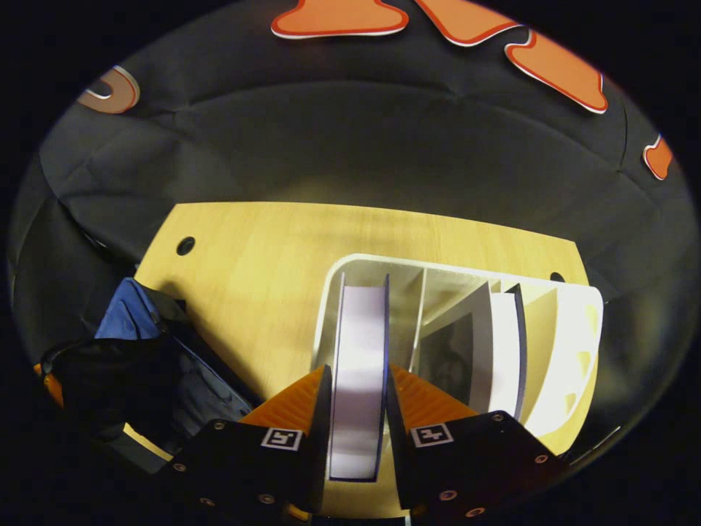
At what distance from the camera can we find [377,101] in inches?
8.18

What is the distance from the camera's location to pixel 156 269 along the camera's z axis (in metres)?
0.41

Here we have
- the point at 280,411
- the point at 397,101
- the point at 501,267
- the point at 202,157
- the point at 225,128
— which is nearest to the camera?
the point at 280,411

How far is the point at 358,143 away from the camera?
11.25 inches

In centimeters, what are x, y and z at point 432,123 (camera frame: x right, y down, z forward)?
(10.0, -19.3, 22.7)

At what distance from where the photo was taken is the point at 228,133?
264mm

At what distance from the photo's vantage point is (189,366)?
28.0 centimetres

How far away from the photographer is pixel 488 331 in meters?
0.13

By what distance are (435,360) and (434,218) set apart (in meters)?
0.34

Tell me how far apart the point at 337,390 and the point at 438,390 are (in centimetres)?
6.0

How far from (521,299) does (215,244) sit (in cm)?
51.3

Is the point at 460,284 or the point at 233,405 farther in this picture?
the point at 233,405

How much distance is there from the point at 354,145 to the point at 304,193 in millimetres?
176

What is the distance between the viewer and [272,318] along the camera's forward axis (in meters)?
0.36

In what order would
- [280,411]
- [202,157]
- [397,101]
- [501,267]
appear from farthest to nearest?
[501,267]
[202,157]
[397,101]
[280,411]

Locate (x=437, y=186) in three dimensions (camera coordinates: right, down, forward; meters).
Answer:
(0.145, -0.146, 0.358)

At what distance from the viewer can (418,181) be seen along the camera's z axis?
354 millimetres

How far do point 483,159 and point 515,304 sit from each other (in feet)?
0.83

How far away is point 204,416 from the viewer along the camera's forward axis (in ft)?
0.82

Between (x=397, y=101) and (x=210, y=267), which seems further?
(x=210, y=267)

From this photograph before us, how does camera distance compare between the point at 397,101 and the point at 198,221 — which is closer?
the point at 397,101

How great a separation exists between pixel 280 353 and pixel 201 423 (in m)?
0.22

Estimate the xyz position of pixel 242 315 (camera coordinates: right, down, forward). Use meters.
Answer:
(-0.183, 0.100, 0.360)
